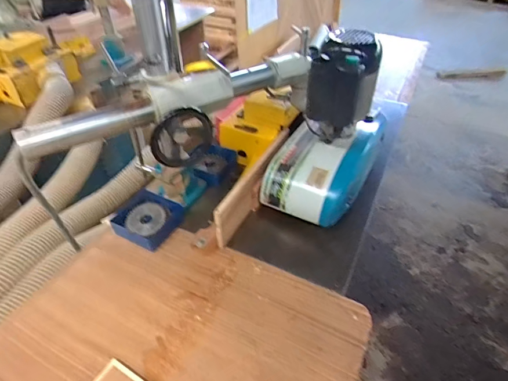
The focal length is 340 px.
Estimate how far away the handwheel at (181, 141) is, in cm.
82.3
